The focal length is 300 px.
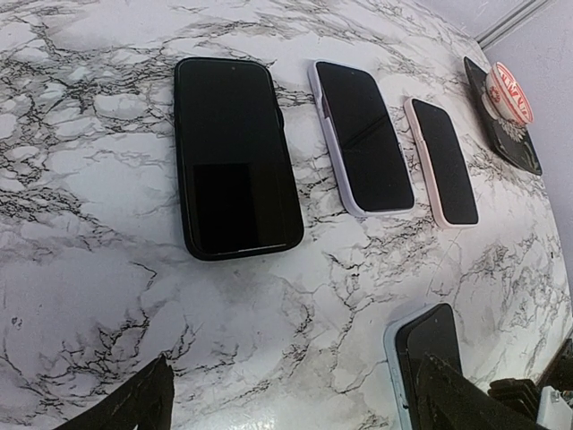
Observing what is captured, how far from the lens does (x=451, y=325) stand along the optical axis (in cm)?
22.2

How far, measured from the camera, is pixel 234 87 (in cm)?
20.3

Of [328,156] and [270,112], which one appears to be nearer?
[270,112]

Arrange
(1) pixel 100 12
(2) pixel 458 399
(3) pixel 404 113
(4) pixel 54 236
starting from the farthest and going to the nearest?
1. (3) pixel 404 113
2. (1) pixel 100 12
3. (4) pixel 54 236
4. (2) pixel 458 399

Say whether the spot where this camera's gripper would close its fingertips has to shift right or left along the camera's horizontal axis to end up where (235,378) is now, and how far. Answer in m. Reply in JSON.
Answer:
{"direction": "left", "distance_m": 0.035}

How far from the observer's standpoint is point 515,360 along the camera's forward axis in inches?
11.26

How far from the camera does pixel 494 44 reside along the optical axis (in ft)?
1.924

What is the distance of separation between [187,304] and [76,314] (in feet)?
0.220

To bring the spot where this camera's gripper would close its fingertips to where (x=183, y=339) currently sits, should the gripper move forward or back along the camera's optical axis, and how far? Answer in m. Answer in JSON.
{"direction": "forward", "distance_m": 0.063}

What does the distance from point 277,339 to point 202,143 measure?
13.2cm

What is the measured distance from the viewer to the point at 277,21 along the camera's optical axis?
0.865 ft

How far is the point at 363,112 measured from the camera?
0.826 feet

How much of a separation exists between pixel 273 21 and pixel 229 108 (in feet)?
0.467

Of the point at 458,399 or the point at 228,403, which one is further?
the point at 228,403

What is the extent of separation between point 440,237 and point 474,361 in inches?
5.45

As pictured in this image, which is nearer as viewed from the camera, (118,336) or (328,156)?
(118,336)

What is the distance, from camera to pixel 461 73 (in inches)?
16.80

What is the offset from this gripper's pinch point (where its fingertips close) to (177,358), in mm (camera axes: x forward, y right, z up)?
(59, -66, -25)

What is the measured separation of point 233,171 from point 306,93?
4.40 inches

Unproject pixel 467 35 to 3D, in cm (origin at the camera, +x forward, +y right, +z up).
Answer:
(54.9, 42.3, 44.6)

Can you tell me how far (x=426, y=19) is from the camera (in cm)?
44.7

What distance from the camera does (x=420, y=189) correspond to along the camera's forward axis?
0.904ft

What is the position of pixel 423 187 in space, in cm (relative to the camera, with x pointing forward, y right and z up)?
(27.8, 12.9, 3.3)

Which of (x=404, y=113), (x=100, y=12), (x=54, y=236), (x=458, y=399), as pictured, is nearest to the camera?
(x=458, y=399)

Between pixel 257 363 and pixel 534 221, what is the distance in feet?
1.632

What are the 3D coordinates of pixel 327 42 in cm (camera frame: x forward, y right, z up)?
(28.4, 3.7, 19.1)

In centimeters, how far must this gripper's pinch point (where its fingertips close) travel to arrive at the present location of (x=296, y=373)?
9.6
